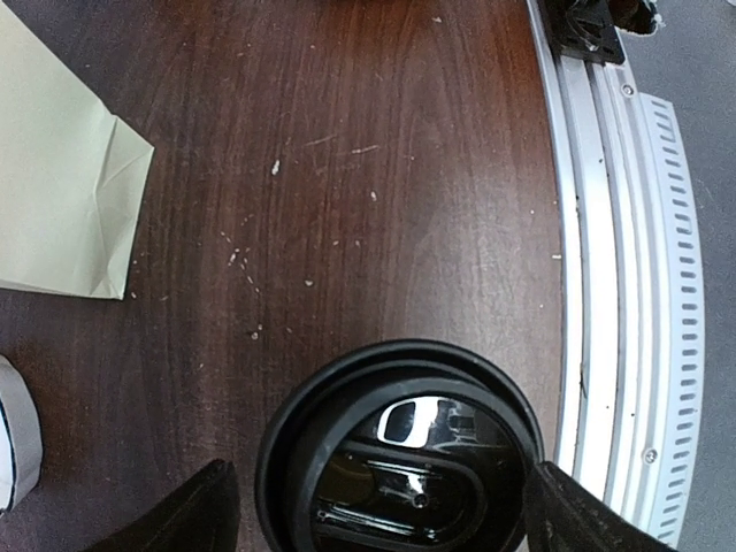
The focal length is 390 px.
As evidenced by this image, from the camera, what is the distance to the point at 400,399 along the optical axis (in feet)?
0.33

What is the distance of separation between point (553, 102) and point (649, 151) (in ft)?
0.28

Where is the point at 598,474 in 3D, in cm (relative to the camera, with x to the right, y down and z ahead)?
(14.5, 12.3, 20.7)

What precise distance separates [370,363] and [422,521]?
2.02 inches

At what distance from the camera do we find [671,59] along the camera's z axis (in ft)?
0.81

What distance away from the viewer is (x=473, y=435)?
0.10 metres

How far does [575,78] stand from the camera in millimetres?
241

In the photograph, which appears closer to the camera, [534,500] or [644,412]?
[534,500]

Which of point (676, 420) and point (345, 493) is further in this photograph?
point (676, 420)

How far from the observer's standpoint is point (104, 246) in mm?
190

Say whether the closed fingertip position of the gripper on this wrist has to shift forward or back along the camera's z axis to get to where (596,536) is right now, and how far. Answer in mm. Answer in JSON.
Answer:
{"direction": "back", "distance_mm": 36}

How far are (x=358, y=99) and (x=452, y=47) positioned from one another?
0.278ft

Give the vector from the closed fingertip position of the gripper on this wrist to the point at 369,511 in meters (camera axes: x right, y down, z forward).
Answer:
(-0.004, 0.012, 0.007)

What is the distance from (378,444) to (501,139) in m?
0.21

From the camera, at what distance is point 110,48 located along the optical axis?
0.24 m

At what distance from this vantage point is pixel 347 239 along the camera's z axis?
22.4cm

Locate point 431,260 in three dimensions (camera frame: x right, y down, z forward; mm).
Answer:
(31, -16, 223)

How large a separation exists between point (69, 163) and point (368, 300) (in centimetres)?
18.4

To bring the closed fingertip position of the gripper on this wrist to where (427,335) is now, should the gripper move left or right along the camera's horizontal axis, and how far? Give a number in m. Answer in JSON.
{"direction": "right", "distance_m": 0.027}

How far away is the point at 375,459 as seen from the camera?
0.331 ft

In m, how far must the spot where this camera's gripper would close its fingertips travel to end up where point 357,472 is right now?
0.01

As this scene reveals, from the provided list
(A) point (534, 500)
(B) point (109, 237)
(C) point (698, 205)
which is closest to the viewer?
(A) point (534, 500)

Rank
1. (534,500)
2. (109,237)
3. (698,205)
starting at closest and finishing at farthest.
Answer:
1. (534,500)
2. (109,237)
3. (698,205)

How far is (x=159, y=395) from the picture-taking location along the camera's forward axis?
0.21 metres

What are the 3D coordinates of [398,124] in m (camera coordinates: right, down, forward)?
(0.013, -0.104, 0.233)

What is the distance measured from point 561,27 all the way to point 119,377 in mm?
415

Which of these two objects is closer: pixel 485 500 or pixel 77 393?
pixel 485 500
